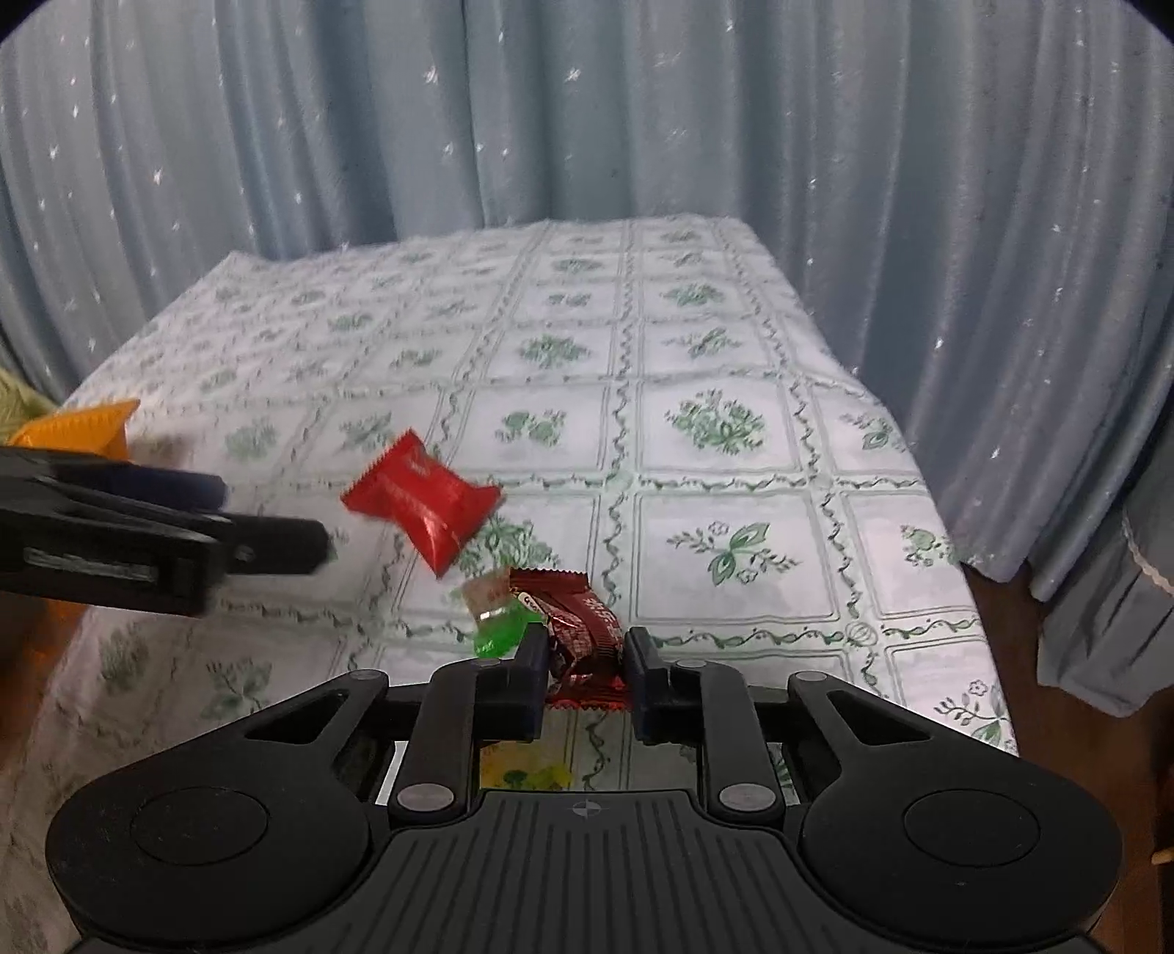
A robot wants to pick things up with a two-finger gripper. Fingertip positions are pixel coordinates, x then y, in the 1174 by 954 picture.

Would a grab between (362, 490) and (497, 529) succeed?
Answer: Yes

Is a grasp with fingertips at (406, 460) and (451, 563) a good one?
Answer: No

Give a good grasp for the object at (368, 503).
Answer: [[387, 557], [459, 467]]

